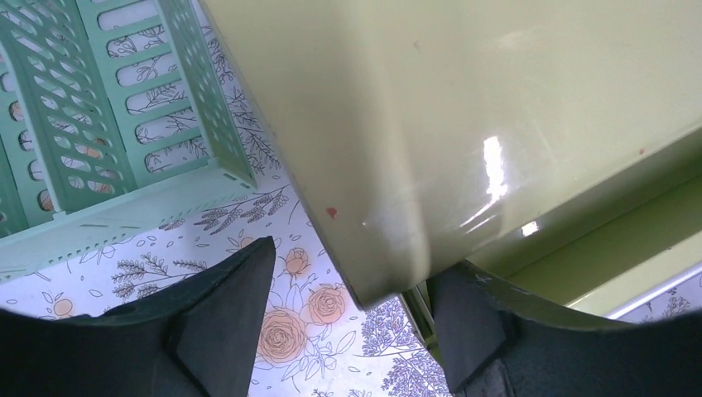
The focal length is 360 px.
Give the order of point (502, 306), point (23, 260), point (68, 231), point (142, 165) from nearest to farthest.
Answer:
point (502, 306), point (68, 231), point (23, 260), point (142, 165)

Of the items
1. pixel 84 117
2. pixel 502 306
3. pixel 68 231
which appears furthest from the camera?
pixel 84 117

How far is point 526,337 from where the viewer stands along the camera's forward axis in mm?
62

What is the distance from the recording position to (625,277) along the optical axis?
5.35 inches

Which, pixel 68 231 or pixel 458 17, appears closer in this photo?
pixel 458 17

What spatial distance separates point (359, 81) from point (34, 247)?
0.217 meters

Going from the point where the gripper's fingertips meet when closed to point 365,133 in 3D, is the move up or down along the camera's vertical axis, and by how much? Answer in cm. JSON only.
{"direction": "up", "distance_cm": 3.6}

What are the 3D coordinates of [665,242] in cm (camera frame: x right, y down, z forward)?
(12.5, 1.6, 14.0)

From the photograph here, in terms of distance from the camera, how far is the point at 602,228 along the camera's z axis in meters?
0.161

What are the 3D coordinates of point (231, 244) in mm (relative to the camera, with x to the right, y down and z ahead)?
(-90, 31, 264)

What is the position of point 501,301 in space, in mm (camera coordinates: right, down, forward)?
(34, 23, 81)

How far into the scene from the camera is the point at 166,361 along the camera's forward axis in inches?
2.54

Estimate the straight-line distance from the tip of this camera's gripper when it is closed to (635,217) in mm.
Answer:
131

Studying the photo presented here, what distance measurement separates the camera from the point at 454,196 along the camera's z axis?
0.311ft

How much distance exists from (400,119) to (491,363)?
0.061 meters

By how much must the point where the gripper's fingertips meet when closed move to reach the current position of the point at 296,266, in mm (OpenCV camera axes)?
(-39, 29, 116)

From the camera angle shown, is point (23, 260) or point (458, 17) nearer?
point (458, 17)

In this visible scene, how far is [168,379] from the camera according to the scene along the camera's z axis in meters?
0.065

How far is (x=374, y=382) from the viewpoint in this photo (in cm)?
26.1

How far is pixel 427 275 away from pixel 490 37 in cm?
6.5

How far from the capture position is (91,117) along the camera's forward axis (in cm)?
23.5

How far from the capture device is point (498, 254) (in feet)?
0.509

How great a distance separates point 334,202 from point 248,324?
5.5 cm

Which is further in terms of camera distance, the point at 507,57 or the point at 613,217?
the point at 613,217

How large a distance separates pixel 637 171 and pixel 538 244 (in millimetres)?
58

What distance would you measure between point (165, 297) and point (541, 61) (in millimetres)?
113

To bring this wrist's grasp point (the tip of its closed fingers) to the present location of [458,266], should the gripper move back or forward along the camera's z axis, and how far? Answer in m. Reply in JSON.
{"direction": "back", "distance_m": 0.043}
